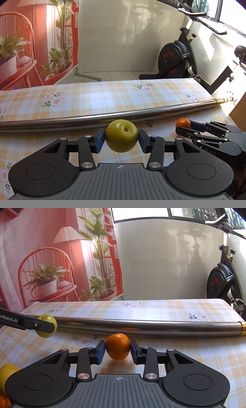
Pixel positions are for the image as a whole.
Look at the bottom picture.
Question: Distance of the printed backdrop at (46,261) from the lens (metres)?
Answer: Around 0.594 metres

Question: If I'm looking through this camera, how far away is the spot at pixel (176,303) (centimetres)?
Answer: Around 29.9 centimetres

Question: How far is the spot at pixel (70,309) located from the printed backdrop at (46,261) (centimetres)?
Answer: Around 51.6 centimetres

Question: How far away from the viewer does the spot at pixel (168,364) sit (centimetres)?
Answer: Around 7.6 centimetres

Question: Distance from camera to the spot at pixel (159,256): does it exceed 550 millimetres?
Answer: Yes

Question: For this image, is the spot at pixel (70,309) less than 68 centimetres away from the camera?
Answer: Yes

